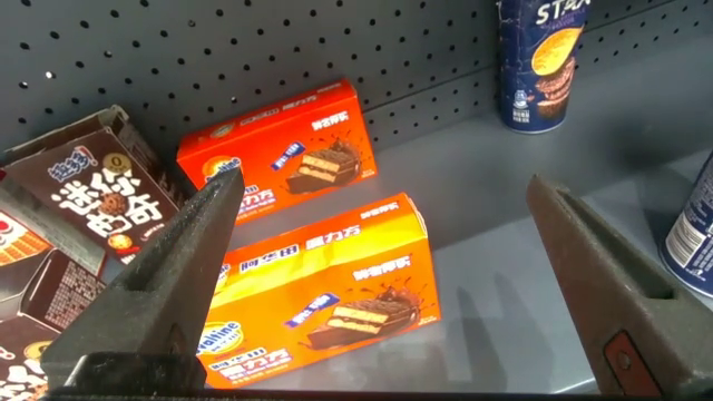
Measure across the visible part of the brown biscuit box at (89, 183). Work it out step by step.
Real span ≈ 10.0 cm
Edges: (61, 214), (137, 134)
Span in the image = √((137 − 61)² + (214 − 134)²) = 110 px
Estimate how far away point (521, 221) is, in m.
0.321
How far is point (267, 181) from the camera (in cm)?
37.1
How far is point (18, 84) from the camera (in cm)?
29.5
